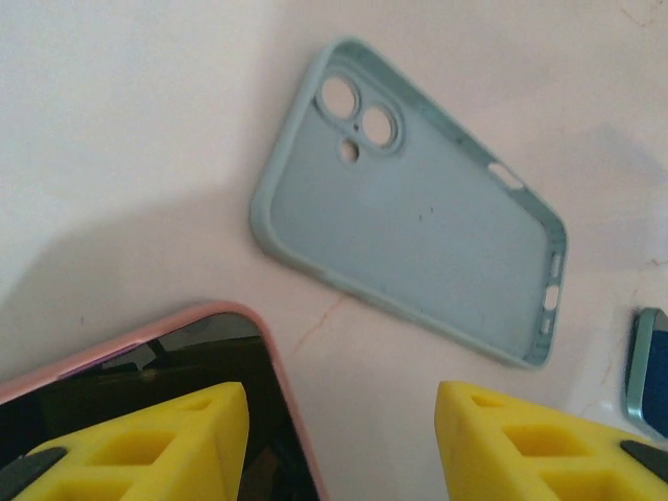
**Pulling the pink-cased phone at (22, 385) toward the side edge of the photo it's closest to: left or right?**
Left.

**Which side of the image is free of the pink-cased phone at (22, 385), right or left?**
Right.

